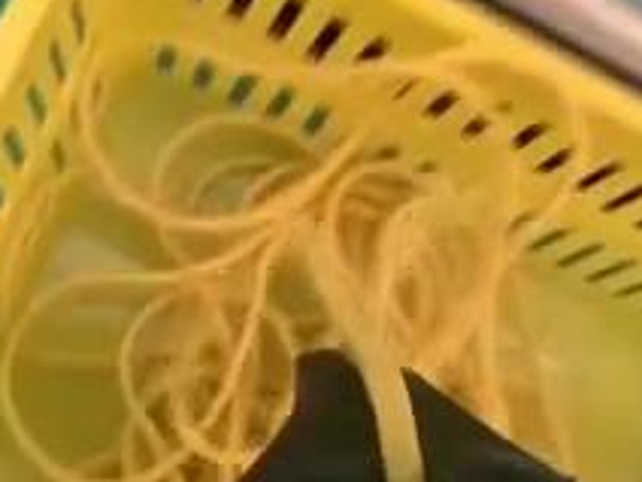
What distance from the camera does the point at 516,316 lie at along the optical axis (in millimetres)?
191

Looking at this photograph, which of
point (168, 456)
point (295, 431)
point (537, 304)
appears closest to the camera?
point (295, 431)

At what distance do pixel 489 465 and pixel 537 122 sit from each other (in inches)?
3.48

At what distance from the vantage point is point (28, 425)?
16.6 cm

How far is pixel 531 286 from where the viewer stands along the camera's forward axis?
19.4 centimetres

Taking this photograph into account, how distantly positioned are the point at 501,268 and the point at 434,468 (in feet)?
0.349

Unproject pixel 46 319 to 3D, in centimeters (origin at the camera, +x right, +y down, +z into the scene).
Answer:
(-4.8, 1.4, 16.9)

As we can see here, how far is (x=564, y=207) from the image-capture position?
0.574 ft

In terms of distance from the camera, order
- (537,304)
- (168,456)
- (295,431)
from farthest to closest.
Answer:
(537,304) > (168,456) > (295,431)

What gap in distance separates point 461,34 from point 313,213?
45mm

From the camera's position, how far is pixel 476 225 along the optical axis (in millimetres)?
181

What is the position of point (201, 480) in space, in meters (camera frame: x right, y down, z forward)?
(-0.020, 0.040, 0.164)

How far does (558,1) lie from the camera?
213 mm

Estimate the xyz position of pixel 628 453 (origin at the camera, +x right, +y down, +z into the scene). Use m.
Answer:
(0.060, 0.041, 0.195)

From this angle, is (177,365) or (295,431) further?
(177,365)

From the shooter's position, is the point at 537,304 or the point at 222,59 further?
the point at 537,304

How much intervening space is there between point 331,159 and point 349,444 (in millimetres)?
96

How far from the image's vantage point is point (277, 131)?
0.178 metres

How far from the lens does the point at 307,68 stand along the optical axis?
0.532 feet

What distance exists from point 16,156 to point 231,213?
0.045 metres

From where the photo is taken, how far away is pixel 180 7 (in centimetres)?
15.6

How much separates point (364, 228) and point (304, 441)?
0.097m
